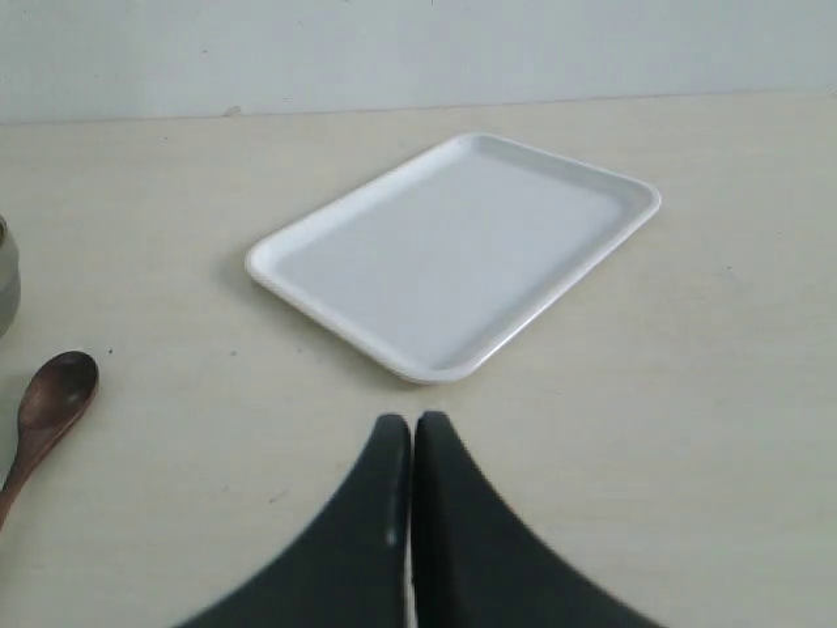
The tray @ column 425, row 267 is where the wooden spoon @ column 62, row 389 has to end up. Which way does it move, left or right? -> right
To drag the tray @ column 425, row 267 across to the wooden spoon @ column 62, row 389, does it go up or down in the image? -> down
